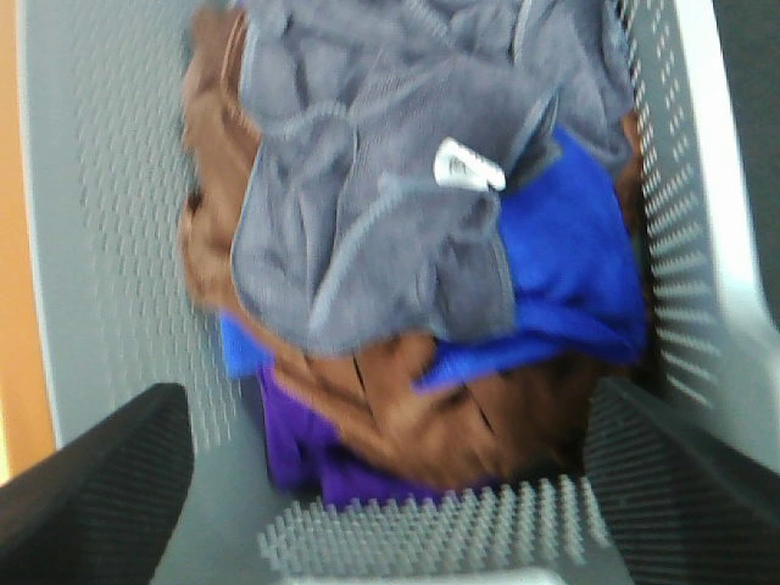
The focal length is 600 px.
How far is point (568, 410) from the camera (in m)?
0.30
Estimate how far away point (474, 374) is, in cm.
28.3
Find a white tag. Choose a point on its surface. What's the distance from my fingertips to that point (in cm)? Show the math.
Where the fingertips would meet: pixel (387, 424), depth ≈ 12.1 cm
White tag: pixel (458, 167), depth ≈ 24.3 cm
Ahead = object depth − fingertip depth = 24.3 − 12.1 = 12.2 cm
Right of the fingertips ≈ 2.9 cm
Down from the fingertips ≈ -7.1 cm
Straight-line distance = √(ahead² + right² + down²) = √(12.2² + 2.9² + (-7.1)²) = 14.4 cm
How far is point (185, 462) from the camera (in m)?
0.12
